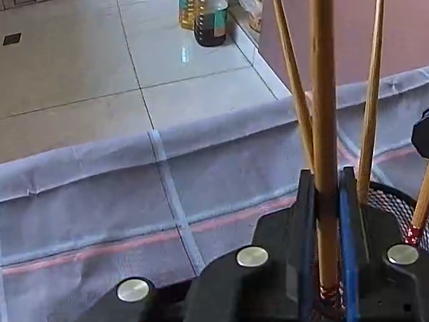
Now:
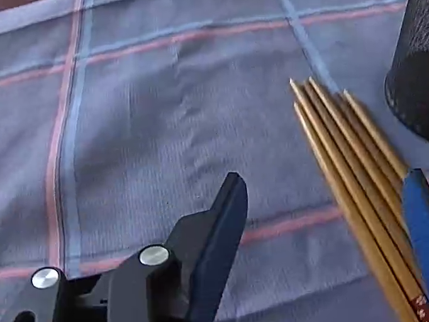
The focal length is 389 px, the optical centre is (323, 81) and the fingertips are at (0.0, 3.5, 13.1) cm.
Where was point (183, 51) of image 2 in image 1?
[85, 270]
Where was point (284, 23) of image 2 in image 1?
[174, 233]
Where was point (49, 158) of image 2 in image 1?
out of view
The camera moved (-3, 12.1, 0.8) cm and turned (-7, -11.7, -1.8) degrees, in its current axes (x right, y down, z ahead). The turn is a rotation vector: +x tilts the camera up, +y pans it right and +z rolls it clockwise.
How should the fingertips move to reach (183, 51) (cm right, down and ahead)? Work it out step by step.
In image 1: (85, 270)
Lens distortion: too large to triangulate
Depth ~ 24.9 cm
Right of the camera ~ -9.5 cm
Down from the camera ~ -2.1 cm
From the fingertips = (right, down, depth) - fingertips = (-9.5, -2.1, 24.9) - (0.0, 3.5, 13.1) = (-9.5, -5.6, 11.8) cm
Between the fingers? no
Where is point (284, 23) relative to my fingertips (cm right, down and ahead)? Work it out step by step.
In image 1: (174, 233)
Lens distortion: too large to triangulate
Depth ~ 28.2 cm
Right of the camera = (x - centre x) * depth / focal length = (284 - 323) * 28.2 / 389 = -2.8 cm
Down from the camera = (y - centre y) * depth / focal length = (23 - 81) * 28.2 / 389 = -4.2 cm
From the fingertips = (right, down, depth) - fingertips = (-2.8, -4.2, 28.2) - (0.0, 3.5, 13.1) = (-2.8, -7.7, 15.1) cm
Between the fingers? no
